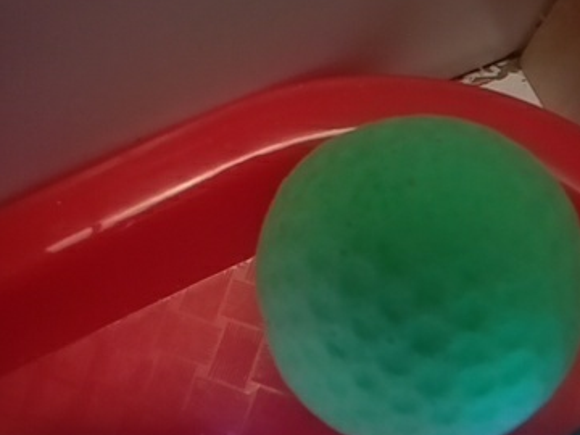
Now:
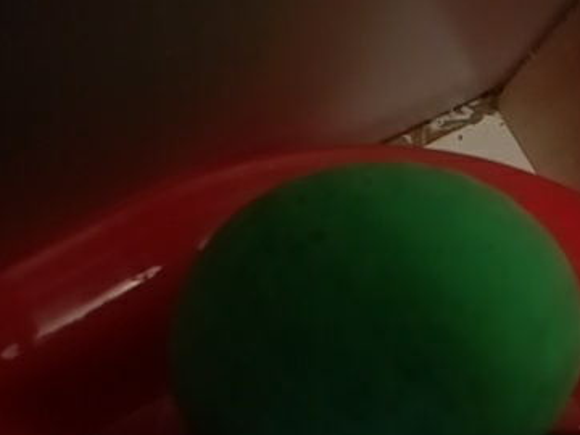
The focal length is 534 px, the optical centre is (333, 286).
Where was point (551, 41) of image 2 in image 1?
[556, 3]
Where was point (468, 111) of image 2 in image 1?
[495, 70]
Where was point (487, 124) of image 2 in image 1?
[511, 80]
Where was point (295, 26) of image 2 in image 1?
out of view
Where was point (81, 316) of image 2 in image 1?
[182, 191]
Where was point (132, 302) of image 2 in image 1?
[218, 184]
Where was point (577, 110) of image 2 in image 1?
[578, 60]
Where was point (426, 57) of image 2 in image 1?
[445, 13]
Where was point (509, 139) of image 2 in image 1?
[530, 92]
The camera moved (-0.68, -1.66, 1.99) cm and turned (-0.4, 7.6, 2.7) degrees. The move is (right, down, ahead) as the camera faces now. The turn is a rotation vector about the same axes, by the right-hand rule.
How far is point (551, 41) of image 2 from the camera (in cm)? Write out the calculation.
Match in image 1: (556, 3)
Lens distortion: too large to triangulate
Depth ≈ 7.4 cm
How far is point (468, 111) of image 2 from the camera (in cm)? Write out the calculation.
Match in image 1: (495, 70)
Lens distortion: small
Corrected for the turn = (495, 70) rotated by (0.4, -7.6, -2.7) degrees = (411, 66)
Shift in x = 411 - 468 = -57 px
Pixels from centre = 411 - 333 = 78 px
Depth = (focal length · move right - pixels from centre · move ahead) / shift = (534 · (-0.68) - 78 · 1.99) / (-57) = (-363.12 - 155.22) / (-57) = -518.34 / (-57) = 9.1 cm
